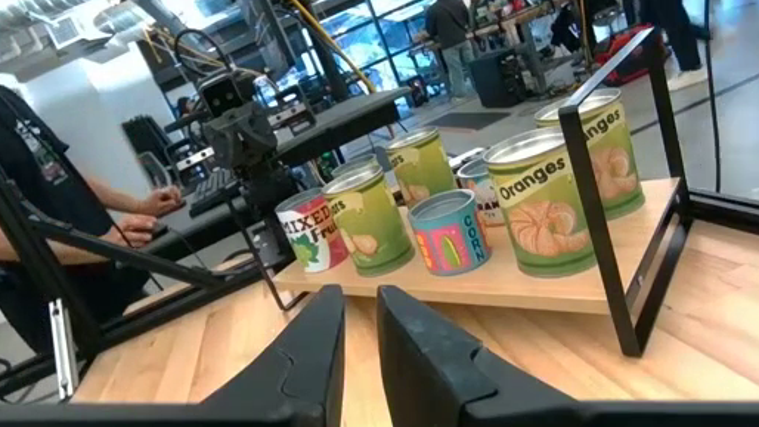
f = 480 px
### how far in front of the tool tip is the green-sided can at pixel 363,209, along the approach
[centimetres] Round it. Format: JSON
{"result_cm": 36}

